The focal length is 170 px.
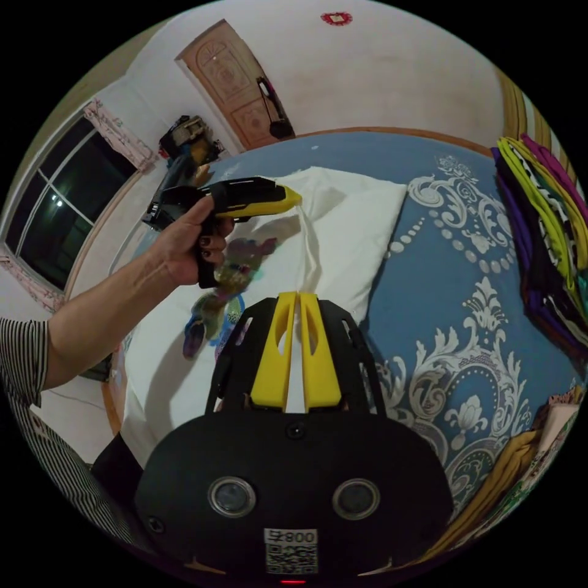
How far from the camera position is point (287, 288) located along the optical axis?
0.29 m

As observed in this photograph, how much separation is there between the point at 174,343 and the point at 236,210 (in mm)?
338

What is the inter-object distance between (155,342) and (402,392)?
1.896ft

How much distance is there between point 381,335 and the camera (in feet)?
0.69

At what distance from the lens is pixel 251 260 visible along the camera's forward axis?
35.6 cm

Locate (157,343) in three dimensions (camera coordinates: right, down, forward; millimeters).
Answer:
(-391, 123, 381)

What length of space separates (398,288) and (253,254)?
0.29 meters

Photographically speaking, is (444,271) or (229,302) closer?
(444,271)

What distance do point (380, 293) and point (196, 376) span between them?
363 millimetres

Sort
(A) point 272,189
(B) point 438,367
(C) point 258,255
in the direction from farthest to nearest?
(C) point 258,255 → (A) point 272,189 → (B) point 438,367

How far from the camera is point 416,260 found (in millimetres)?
228

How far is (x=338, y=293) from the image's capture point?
0.828 ft

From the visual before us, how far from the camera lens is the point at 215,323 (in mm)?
316

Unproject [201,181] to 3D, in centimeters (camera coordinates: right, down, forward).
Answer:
(-54.9, -68.2, 76.6)

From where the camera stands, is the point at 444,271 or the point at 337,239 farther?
the point at 337,239

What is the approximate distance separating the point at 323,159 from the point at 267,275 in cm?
43.5

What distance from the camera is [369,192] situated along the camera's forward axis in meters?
0.31

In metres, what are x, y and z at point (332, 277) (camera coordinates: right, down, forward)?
(0.059, -0.036, 0.269)

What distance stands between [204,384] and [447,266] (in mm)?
470

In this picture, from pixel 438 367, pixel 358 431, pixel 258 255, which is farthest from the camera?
pixel 258 255

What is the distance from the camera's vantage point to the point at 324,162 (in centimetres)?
42.2

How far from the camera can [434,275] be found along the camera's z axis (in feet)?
0.68

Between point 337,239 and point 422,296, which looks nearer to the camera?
point 422,296
